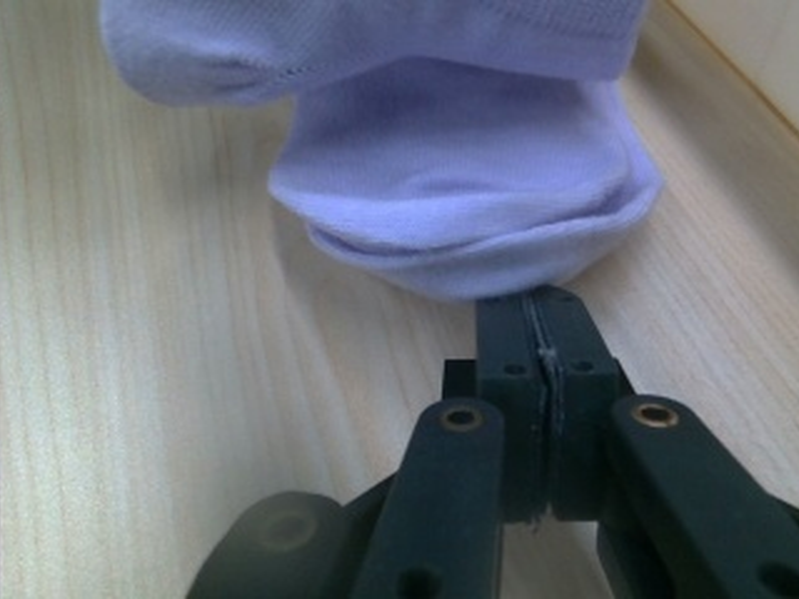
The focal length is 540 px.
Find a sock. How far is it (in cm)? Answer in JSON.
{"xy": [198, 51], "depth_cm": 9.8}
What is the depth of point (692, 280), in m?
0.12
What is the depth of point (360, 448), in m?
0.11
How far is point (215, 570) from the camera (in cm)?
4.9
